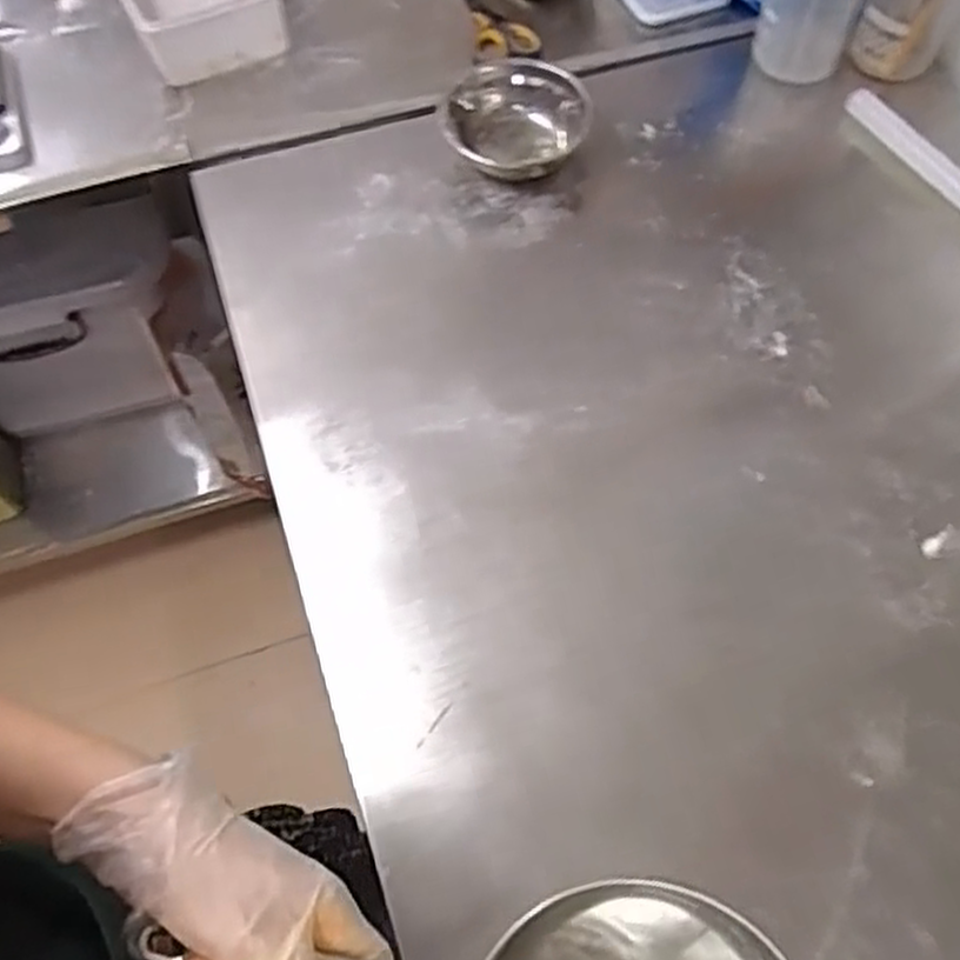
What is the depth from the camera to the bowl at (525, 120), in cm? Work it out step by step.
Opposite edges: (440, 120), (591, 120)
Actual size across the view: about 15.2 cm
Apparent size = 591 - 440 = 151 px
Focal length: about 880 px
Depth = focal length * actual size / apparent size = 880 * 15.2 / 151 = 88.6 cm
